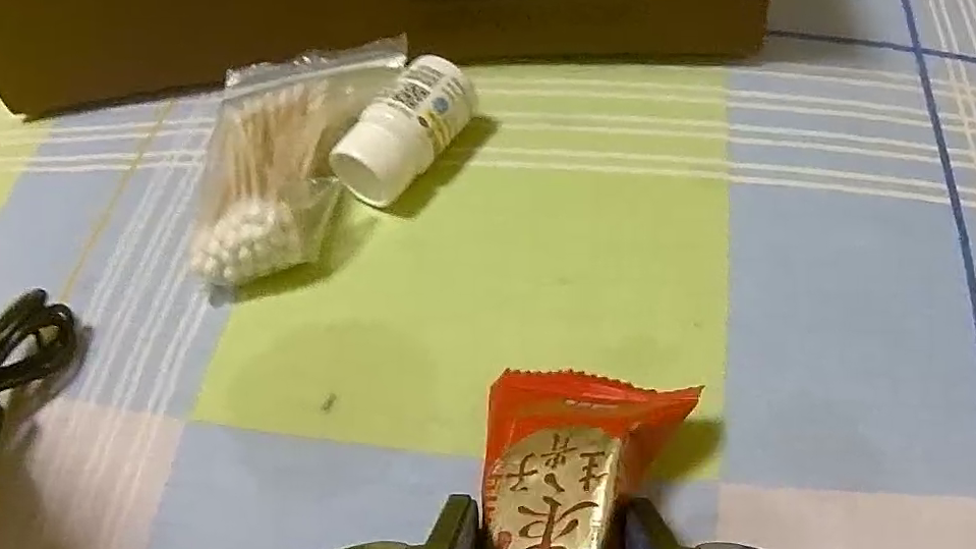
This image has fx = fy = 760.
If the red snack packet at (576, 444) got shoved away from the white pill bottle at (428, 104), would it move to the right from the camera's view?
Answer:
yes
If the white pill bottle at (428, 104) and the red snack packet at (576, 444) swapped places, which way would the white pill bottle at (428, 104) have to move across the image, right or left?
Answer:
right
